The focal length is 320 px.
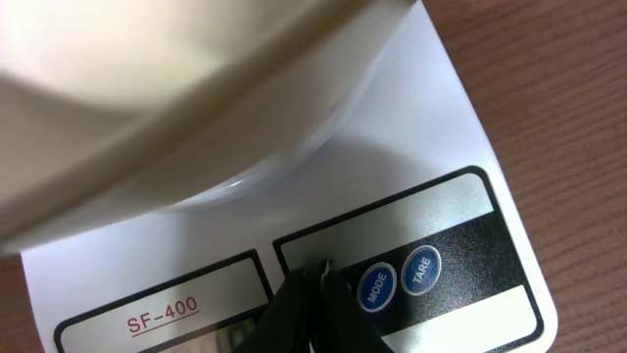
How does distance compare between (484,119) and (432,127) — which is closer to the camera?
(432,127)

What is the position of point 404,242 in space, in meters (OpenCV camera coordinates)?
(0.026, 0.020, 0.095)

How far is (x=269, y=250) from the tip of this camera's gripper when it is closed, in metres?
0.017

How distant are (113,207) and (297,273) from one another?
61 mm

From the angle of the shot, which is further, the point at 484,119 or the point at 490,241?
the point at 484,119

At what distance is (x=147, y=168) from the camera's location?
95mm

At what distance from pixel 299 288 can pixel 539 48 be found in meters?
0.124

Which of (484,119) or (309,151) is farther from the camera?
(484,119)

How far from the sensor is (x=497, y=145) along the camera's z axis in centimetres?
11.6

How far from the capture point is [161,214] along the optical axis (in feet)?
0.322

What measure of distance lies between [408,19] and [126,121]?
0.315 ft

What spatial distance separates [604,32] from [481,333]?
12.0 cm

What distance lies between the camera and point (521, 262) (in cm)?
9.4

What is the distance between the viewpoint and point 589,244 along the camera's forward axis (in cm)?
10.9

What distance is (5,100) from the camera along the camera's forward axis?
10.6 centimetres

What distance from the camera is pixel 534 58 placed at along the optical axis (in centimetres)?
11.9

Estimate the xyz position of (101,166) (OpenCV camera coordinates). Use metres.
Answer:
(-0.065, -0.003, 0.096)

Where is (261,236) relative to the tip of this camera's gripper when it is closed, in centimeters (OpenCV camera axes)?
(-1.6, -1.6, 0.1)

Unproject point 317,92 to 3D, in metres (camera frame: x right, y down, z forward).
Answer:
(0.001, -0.025, 0.096)

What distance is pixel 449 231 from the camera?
9.4 centimetres

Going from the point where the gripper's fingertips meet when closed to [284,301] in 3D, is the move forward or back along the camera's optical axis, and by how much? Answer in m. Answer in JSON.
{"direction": "back", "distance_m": 0.023}

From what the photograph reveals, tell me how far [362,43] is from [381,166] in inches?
1.53

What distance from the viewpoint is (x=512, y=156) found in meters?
0.115

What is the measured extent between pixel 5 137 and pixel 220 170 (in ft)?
0.241

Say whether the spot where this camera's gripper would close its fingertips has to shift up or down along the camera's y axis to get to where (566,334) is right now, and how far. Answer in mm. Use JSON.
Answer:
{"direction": "down", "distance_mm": 19}
